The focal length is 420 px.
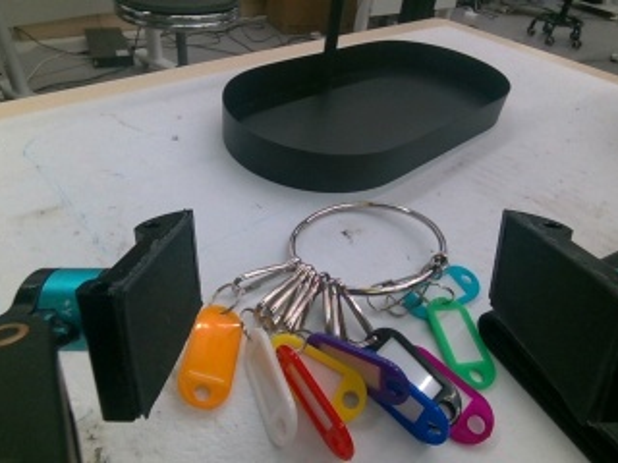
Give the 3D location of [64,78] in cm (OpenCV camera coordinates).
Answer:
(-106.4, -66.9, 181.4)

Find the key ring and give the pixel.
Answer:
[369,245]

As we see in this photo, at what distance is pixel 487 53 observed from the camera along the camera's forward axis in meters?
0.57

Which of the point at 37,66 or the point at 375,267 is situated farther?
the point at 37,66

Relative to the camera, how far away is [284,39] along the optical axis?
98.98 inches

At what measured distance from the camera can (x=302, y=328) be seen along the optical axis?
0.19m

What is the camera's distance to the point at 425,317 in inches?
8.21

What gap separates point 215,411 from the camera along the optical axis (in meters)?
0.17

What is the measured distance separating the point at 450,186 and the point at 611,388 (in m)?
0.25

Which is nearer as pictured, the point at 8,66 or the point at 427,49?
the point at 427,49

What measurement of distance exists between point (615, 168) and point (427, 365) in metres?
0.29

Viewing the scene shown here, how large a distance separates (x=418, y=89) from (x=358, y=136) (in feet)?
0.45

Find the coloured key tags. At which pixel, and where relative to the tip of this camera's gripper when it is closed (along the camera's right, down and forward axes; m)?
[335, 381], offset (0.001, 0.053, 0.056)

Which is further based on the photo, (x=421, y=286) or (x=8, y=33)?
(x=8, y=33)

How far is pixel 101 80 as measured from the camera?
1.84 metres

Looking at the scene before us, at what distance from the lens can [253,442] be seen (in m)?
0.16

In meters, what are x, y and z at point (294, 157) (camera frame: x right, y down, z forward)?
(-0.009, -0.047, 0.267)

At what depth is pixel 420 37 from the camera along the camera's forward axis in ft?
1.94

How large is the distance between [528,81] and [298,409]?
488mm
